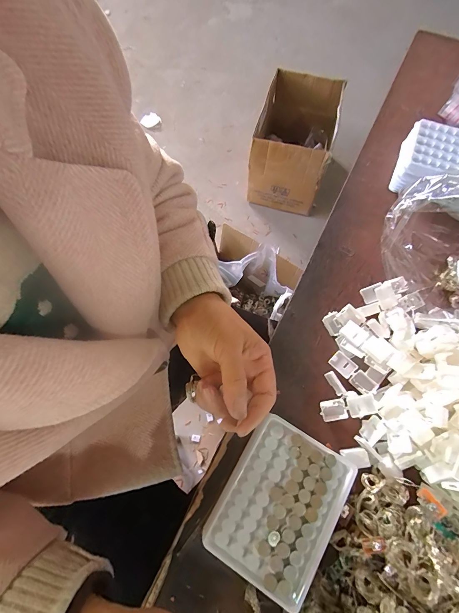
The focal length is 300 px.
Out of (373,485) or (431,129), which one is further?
(431,129)

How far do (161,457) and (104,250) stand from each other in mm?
296

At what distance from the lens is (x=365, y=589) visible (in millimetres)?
247

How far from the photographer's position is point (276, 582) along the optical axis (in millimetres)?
253

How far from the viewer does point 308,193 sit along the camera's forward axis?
110.2 cm

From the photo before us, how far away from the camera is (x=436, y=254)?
1.252 ft

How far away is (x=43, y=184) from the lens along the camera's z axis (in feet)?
0.57

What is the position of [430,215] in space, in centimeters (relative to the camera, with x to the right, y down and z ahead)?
(27.8, -12.5, 41.0)

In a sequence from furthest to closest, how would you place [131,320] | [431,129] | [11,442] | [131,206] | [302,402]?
[431,129], [302,402], [131,320], [131,206], [11,442]

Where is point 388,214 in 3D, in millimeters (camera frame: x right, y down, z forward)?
(180, -103, 335)

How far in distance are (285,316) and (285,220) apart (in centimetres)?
97.6

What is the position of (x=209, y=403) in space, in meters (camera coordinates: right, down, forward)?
(-0.018, 0.087, 0.265)

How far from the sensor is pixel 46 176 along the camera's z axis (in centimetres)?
17.7

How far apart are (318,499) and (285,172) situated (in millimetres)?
1029

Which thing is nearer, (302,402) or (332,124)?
(302,402)

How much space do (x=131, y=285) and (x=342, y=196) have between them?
326 millimetres

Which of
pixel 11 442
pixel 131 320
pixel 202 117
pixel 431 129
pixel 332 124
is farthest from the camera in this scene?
pixel 202 117

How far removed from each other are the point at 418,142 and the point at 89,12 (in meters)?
0.41

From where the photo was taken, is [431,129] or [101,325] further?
[431,129]

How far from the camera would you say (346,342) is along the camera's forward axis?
13.42 inches

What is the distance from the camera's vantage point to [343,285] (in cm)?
37.7

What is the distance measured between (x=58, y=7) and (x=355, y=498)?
44.9 cm

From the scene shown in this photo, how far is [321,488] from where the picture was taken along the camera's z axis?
0.898 feet
